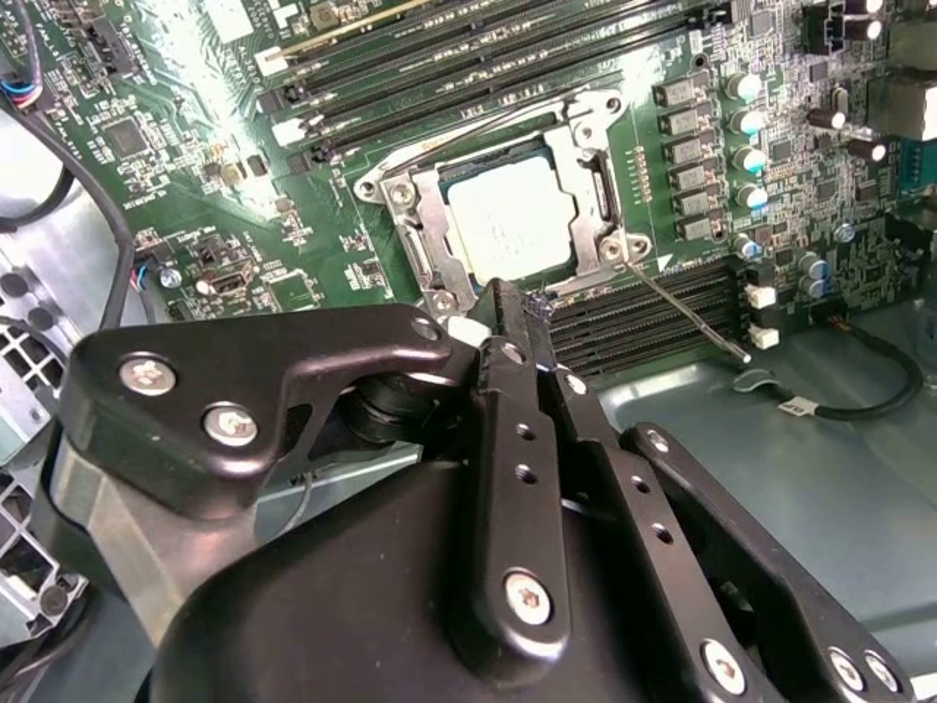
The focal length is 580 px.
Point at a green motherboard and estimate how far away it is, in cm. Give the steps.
Location: (236, 120)
Endpoints: (107, 187), (899, 187)
Size in the image = 899 - 107 = 792 px
Actual size: about 30.3 cm
Depth = focal length * actual size / size in the image = 580 * 30.3 / 792 = 22.2 cm
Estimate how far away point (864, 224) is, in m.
0.233
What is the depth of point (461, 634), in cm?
6.2
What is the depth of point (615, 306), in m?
0.244
